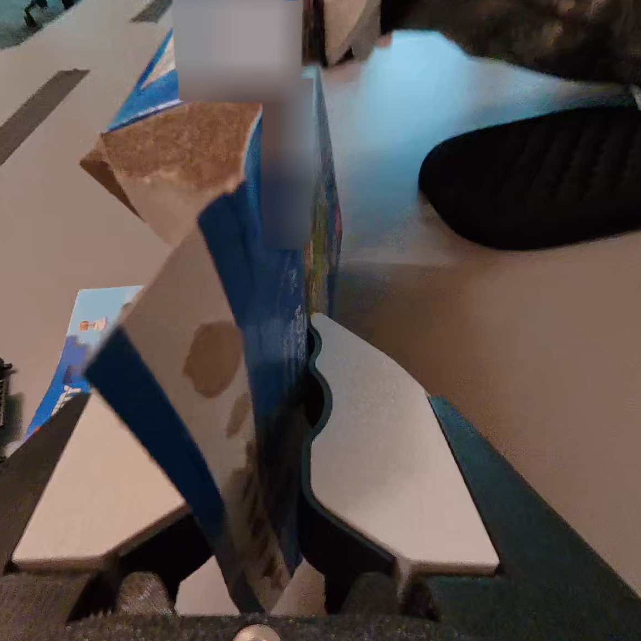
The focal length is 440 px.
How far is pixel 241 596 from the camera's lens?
85 mm

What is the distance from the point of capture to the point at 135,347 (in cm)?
4.5

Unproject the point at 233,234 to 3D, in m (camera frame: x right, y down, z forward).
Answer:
(-0.012, -0.011, 0.059)

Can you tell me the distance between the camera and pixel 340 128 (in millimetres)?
429

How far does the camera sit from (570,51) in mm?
362

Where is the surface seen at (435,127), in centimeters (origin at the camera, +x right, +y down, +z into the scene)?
(9.4, -16.7, 42.4)

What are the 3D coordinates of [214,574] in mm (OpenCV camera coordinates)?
(-48, 112, 180)

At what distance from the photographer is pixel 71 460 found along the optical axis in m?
0.070

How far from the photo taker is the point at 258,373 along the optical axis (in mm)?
73

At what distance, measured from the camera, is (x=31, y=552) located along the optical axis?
0.055 meters

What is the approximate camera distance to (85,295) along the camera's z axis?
0.948 feet

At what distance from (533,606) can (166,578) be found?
0.053m

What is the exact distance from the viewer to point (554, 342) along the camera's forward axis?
0.264 m

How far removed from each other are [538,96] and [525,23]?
0.118m
